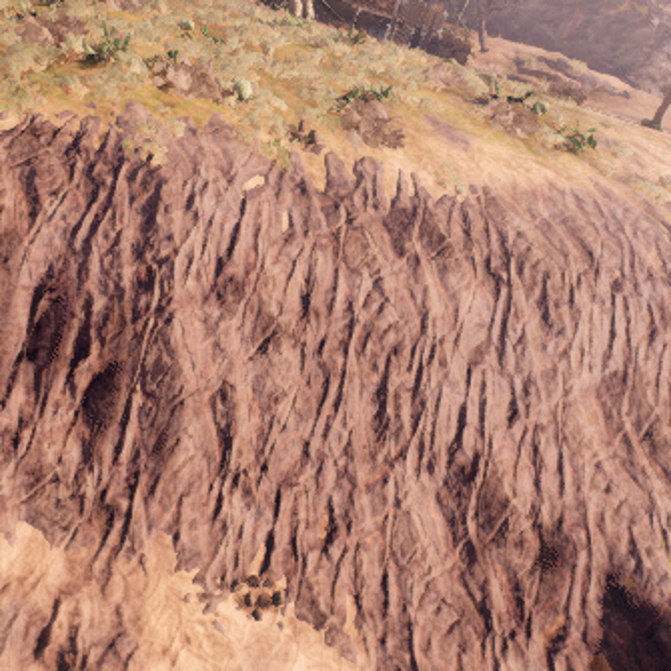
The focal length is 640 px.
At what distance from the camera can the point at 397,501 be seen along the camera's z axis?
10067 mm

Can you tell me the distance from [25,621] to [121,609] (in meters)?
1.14

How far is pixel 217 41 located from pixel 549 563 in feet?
38.4

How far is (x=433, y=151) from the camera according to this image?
12.6 metres

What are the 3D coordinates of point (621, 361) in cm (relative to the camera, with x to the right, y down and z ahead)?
(476, 34, 1181)

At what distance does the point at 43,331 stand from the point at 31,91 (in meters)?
4.16

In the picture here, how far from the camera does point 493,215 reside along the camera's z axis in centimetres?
1188

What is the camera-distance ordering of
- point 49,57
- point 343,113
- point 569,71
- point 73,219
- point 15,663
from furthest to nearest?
1. point 569,71
2. point 343,113
3. point 49,57
4. point 73,219
5. point 15,663

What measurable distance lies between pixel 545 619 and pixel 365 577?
2701mm

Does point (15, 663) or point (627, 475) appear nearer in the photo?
point (15, 663)

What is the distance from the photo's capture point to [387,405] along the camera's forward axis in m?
10.2

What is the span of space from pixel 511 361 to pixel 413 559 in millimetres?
3452

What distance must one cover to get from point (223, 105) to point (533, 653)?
9.79 m

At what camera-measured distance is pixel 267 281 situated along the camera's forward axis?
980 centimetres

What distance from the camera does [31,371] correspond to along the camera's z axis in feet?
29.2

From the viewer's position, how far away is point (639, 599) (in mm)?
10394

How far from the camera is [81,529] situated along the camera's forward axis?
873 centimetres

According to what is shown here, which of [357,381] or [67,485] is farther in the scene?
[357,381]

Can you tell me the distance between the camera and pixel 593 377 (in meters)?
11.5

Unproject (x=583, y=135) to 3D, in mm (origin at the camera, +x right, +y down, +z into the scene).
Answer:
(5468, -4575, 14784)

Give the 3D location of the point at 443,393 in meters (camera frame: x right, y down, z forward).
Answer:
(1.60, 0.83, 10.49)

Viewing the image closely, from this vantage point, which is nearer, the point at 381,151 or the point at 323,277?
the point at 323,277

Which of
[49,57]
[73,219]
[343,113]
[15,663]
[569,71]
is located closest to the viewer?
[15,663]
